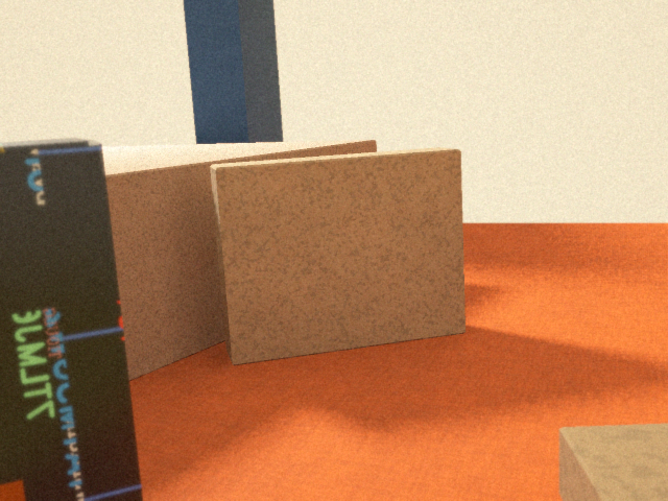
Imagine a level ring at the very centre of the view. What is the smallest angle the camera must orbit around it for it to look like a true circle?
Around 79°
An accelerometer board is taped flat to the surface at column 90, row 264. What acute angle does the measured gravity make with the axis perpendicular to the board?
Around 90°
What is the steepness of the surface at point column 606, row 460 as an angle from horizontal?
Around 0°
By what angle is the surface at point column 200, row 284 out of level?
Around 90°
